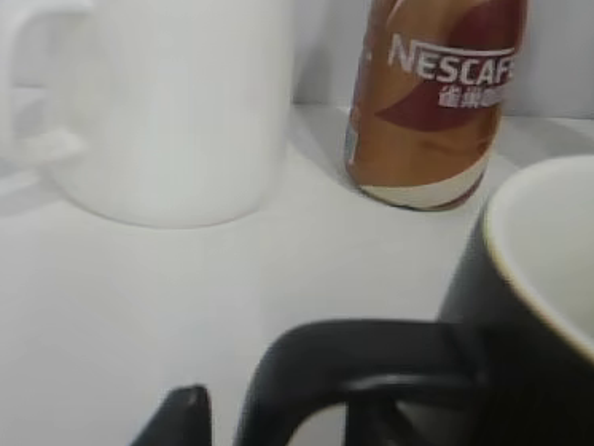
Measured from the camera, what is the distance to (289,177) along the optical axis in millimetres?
318

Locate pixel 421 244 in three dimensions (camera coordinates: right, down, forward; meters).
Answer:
(0.044, 0.008, 0.283)

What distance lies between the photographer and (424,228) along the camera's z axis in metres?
0.294

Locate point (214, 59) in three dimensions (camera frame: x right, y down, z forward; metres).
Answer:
(-0.026, -0.052, 0.247)

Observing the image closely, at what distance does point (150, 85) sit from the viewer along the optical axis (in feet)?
0.804

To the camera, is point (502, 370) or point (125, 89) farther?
point (125, 89)

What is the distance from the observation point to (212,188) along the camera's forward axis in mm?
268

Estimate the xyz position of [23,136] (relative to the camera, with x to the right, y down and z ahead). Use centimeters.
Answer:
(-8.7, -2.8, 24.6)

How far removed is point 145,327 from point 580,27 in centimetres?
29.2

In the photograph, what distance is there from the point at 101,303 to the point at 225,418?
0.058 metres

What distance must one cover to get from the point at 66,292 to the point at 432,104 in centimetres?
14.3

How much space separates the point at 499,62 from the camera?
11.09 inches

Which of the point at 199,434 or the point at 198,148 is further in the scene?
the point at 198,148

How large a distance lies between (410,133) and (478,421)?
0.192 m

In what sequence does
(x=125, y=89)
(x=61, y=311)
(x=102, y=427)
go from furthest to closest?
(x=125, y=89) → (x=61, y=311) → (x=102, y=427)

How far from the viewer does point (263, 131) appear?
0.274 m

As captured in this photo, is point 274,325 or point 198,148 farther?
point 198,148

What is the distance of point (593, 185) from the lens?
0.145 m

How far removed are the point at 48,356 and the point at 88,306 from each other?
0.078 ft

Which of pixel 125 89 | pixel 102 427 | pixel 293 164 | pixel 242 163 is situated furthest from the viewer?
pixel 293 164

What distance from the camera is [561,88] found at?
42.1cm

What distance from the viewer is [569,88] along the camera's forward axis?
1.383 feet

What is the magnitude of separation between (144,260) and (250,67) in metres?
0.072
